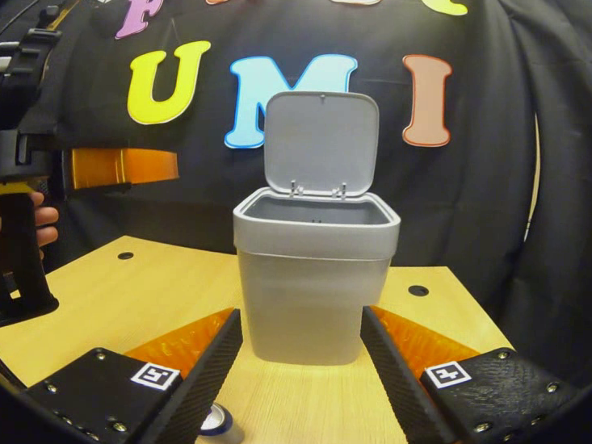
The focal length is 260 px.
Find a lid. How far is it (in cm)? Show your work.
Location: (321, 123)
Opposite edges: (265, 141), (376, 145)
Apparent size = sqrt((376 - 265)^2 + (145 - 141)^2) = 111 px
Physical size ≈ 19.2 cm
Distance = focal length * physical size / apparent size = 260 * 19.2 / 111 = 45.0 cm
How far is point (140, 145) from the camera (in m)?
0.692
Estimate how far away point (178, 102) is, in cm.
63.6
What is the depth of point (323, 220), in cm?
46.4
